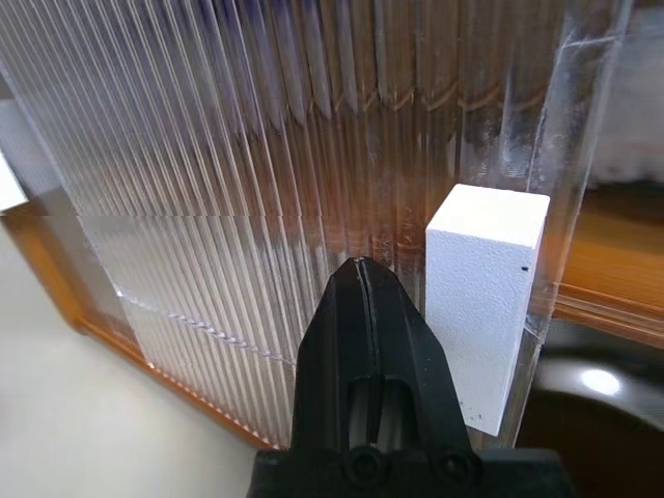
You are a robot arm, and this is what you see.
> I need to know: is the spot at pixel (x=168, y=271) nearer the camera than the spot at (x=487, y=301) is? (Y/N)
N
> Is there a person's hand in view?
No, none is visible.
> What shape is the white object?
It is a rectangular block with flat sides.
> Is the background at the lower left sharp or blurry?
Blurry
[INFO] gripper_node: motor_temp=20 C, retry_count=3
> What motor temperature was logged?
20 C
